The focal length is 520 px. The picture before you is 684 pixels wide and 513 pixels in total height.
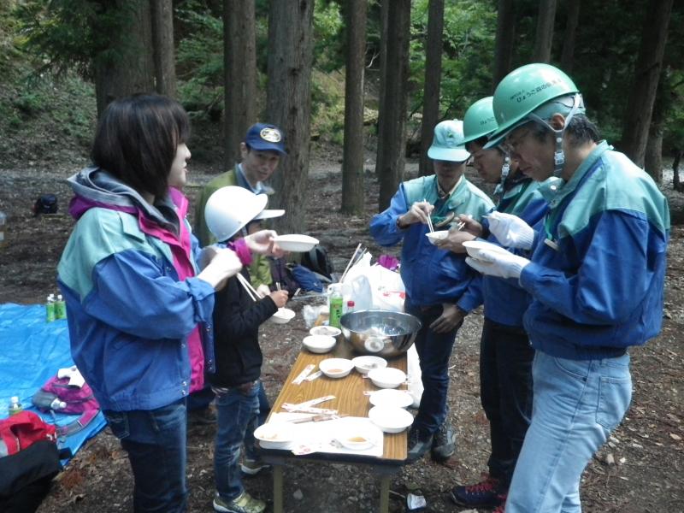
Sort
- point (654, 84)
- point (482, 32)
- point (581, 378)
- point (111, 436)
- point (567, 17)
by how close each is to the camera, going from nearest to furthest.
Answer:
1. point (581, 378)
2. point (111, 436)
3. point (654, 84)
4. point (567, 17)
5. point (482, 32)

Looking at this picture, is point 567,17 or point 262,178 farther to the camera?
point 567,17

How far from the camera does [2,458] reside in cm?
257

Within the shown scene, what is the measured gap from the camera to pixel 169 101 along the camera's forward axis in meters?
1.79

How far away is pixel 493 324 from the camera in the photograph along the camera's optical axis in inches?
103

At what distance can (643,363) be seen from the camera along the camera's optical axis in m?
4.58

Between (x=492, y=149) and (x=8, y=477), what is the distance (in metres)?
2.87

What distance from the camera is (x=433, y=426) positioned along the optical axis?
3227 millimetres

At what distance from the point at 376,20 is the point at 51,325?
18.6 metres

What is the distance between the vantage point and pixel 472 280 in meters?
3.01

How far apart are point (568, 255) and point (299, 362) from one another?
5.31ft

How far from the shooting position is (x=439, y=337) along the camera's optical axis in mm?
3072

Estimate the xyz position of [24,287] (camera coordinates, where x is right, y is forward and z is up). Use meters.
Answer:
(-3.74, 6.07, -0.37)

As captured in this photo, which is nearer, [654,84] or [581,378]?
[581,378]

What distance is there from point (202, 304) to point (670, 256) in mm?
7746

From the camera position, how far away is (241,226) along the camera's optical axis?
2.34 metres

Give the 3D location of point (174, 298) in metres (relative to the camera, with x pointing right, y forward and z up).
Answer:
(-0.55, 1.69, -0.14)

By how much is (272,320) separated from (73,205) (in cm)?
128

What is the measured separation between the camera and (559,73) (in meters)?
1.83

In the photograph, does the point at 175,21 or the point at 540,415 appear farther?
the point at 175,21

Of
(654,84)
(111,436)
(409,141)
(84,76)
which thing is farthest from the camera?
(409,141)

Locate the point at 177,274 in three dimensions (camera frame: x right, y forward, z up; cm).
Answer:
(-60, 186, -7)

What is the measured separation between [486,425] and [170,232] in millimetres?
2821
